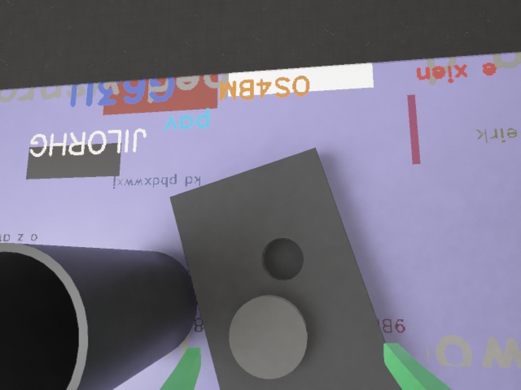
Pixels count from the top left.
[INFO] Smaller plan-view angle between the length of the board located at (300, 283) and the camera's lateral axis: 73 degrees
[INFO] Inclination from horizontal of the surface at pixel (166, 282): 90 degrees
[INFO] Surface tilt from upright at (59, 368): 0 degrees
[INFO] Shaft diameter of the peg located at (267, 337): 41 mm
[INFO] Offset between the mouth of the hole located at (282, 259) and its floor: 11 mm
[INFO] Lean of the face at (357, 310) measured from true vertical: 90 degrees
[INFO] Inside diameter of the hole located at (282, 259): 24 mm
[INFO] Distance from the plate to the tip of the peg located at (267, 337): 9 mm
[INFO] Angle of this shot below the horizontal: 77 degrees
